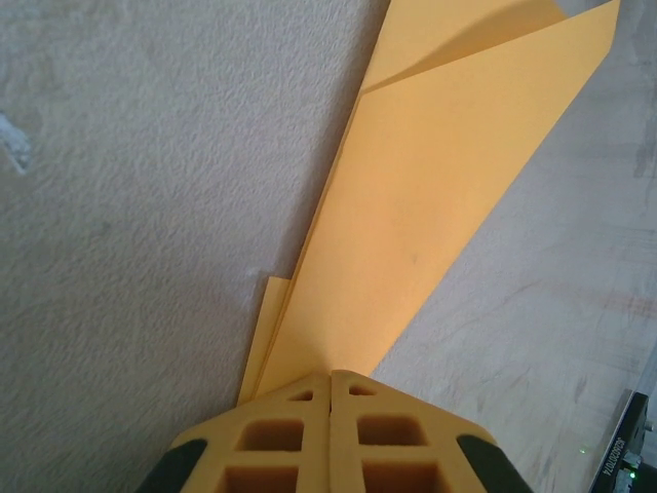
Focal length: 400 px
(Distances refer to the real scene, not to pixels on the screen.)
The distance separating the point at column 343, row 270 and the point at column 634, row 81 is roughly 10.3 in.
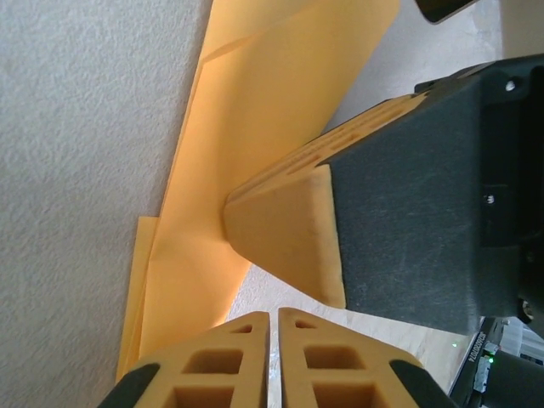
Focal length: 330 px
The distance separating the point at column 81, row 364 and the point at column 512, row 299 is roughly 4.2 in.
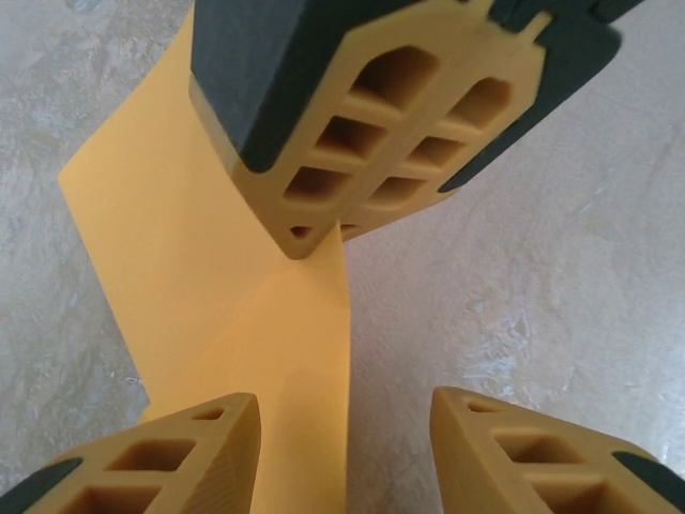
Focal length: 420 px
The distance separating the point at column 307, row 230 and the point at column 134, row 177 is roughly 4.9 in.
